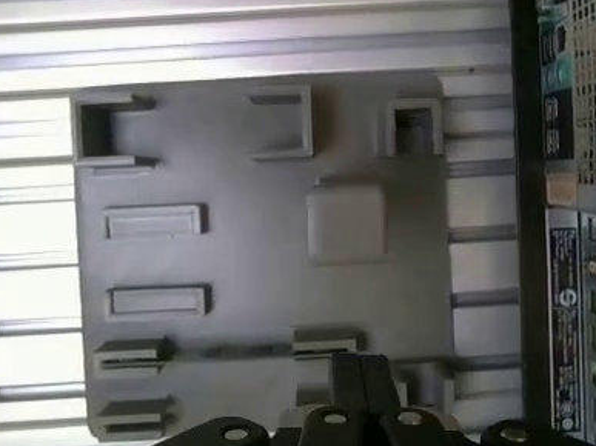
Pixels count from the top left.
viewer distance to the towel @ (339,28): not in view
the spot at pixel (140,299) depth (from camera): 35.2 centimetres
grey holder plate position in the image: (239,271)
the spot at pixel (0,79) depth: 36.1 centimetres
